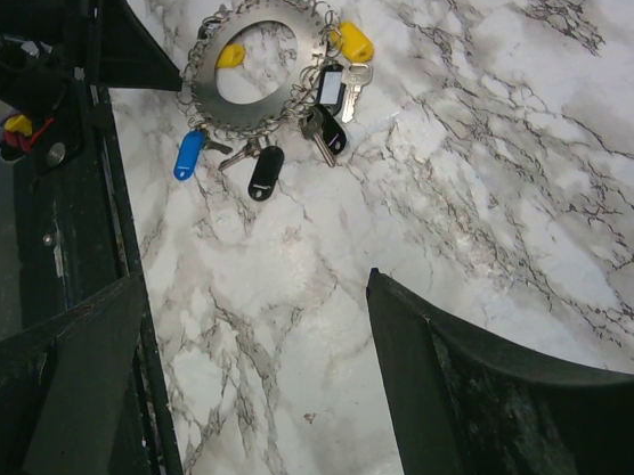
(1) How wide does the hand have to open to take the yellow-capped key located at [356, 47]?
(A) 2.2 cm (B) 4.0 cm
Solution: (A)
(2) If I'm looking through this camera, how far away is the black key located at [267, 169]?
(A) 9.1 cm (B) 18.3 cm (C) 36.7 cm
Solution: (C)
